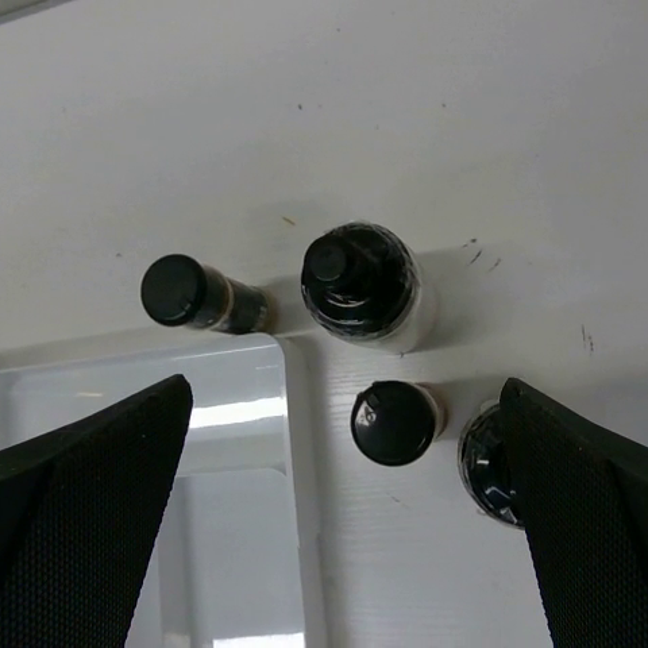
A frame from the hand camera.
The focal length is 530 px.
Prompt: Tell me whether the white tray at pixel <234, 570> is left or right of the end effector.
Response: Left

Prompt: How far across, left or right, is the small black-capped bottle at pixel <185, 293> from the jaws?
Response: 9.3 cm left

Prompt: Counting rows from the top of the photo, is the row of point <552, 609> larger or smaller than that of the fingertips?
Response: Larger

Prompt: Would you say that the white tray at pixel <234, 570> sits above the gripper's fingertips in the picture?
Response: No

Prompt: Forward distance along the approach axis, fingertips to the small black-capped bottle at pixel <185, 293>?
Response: 11.6 cm

